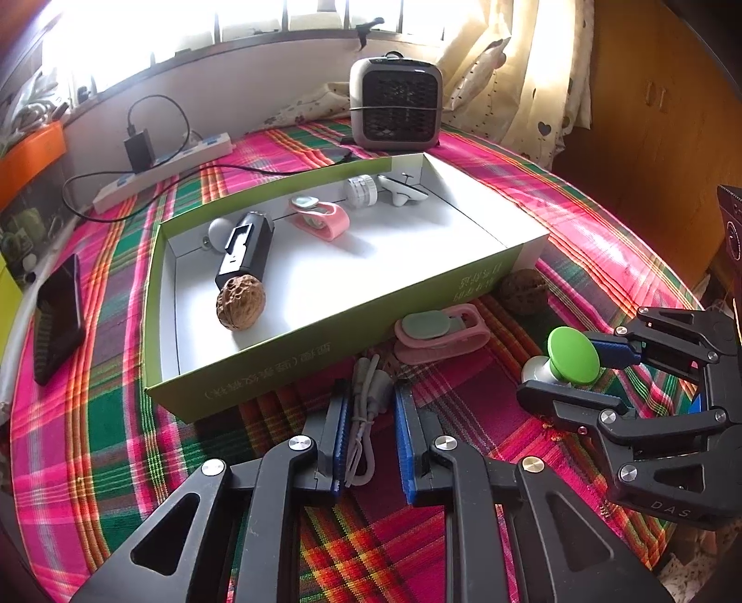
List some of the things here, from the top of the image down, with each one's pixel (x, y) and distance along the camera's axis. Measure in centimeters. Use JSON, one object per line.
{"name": "gray portable heater", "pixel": [396, 100], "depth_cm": 27.5}
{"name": "pink plastic clip", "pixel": [325, 221], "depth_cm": 18.1}
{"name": "black plastic device", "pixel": [247, 246], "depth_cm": 16.0}
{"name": "brown walnut", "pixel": [523, 292], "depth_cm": 14.6}
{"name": "brown walnut", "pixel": [241, 300], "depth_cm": 13.0}
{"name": "green cardboard box", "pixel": [327, 303], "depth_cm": 15.9}
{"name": "pink plastic clip", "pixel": [409, 350], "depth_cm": 13.6}
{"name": "white cable", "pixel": [372, 387], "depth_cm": 11.6}

